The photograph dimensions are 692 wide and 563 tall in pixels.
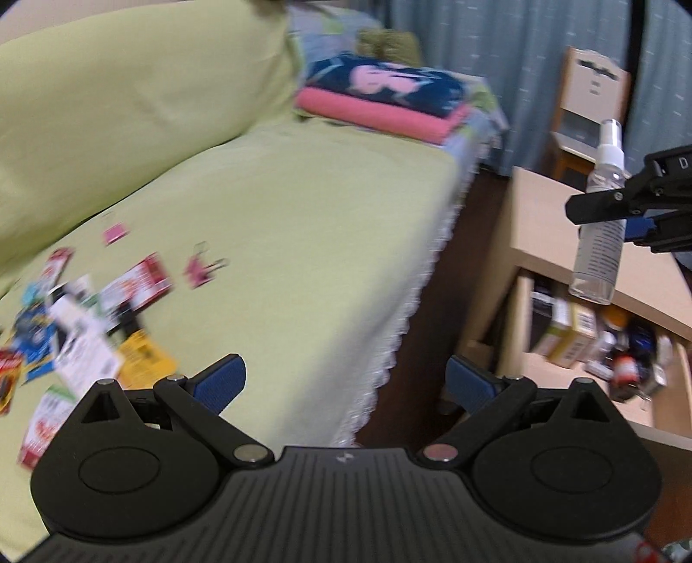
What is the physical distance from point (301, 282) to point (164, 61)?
587mm

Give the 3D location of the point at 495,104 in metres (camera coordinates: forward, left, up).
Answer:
(1.267, -0.698, 0.854)

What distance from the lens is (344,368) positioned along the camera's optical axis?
15.51 inches

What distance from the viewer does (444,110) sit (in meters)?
0.745

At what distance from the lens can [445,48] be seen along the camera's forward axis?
126.7 cm

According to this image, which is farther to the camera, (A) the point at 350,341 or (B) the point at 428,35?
(B) the point at 428,35

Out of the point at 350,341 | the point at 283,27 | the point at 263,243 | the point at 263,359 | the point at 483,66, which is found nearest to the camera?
the point at 263,359

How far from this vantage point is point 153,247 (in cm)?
43.1

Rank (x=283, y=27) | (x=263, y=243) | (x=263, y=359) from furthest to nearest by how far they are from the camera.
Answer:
(x=283, y=27) > (x=263, y=243) > (x=263, y=359)

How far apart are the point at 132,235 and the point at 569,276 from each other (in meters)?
0.668

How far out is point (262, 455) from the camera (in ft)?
0.193

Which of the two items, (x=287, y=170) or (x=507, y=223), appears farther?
(x=287, y=170)

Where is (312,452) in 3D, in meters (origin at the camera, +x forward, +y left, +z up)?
(0.060, 0.008, -0.035)

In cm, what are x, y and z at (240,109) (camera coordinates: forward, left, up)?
(72.7, 28.8, 45.3)

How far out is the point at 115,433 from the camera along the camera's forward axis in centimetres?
5.5

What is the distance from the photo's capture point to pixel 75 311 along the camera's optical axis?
12.08 inches

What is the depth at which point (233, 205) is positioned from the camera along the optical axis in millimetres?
507

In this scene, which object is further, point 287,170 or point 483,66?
point 483,66

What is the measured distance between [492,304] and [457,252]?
26.98 inches

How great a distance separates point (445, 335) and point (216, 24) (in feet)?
3.256

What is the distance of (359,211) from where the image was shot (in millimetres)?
513

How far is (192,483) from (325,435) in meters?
0.369

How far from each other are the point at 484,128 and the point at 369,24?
685mm
